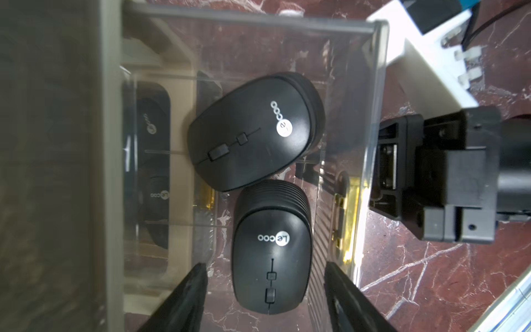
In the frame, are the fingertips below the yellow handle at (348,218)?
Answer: Yes.
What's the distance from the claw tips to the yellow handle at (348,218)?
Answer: Measured from the fingertips, the yellow handle at (348,218) is 0.053 metres away.
